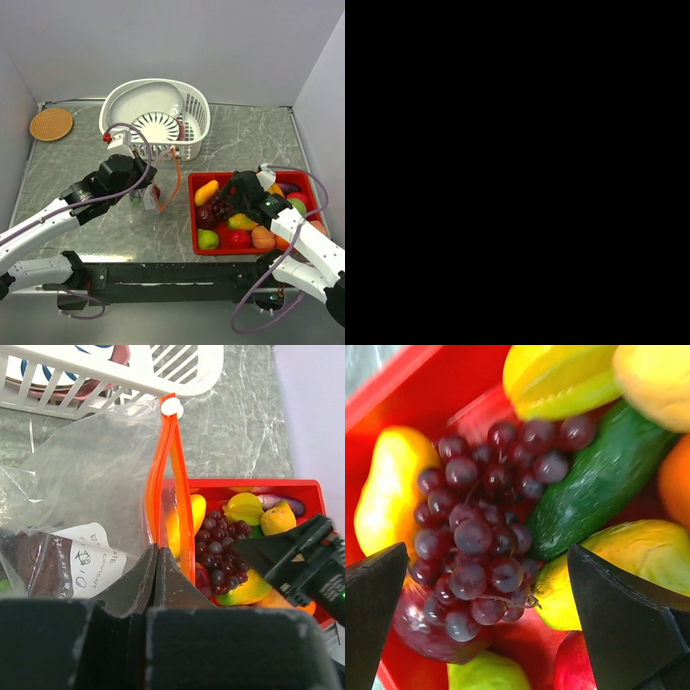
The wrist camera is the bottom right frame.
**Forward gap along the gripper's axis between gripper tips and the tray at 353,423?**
7.7 cm

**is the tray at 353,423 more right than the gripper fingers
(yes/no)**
no

